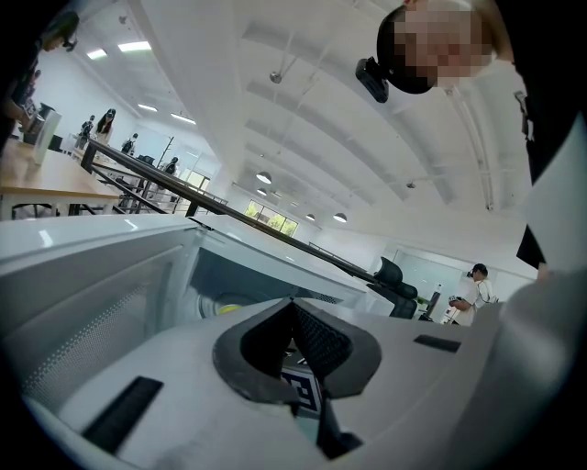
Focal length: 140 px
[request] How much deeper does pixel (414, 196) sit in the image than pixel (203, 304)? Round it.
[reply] 3.2 m
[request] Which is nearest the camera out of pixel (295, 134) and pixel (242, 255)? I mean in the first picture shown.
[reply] pixel (242, 255)
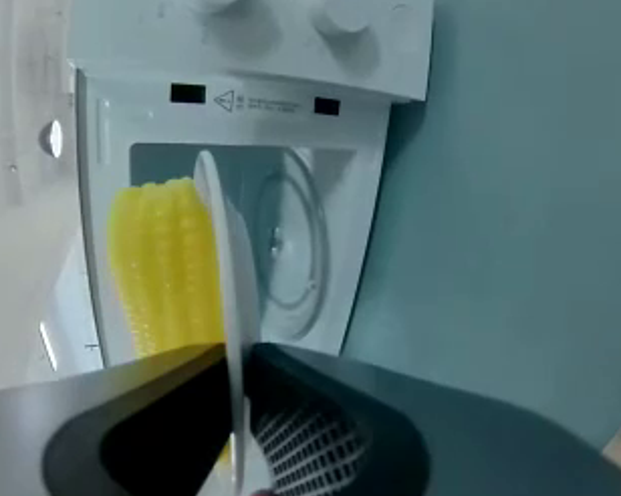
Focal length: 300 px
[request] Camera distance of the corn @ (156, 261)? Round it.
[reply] 0.1 m
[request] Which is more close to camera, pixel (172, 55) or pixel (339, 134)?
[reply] pixel (172, 55)
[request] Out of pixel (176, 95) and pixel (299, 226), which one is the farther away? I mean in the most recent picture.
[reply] pixel (299, 226)
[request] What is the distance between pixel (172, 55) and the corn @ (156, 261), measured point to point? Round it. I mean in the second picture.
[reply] 0.1 m
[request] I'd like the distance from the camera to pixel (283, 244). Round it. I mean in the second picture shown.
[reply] 0.4 m
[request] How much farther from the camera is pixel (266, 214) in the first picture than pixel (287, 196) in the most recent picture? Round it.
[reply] 6.2 m
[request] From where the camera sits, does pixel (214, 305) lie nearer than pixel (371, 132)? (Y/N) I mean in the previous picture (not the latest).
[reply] Y
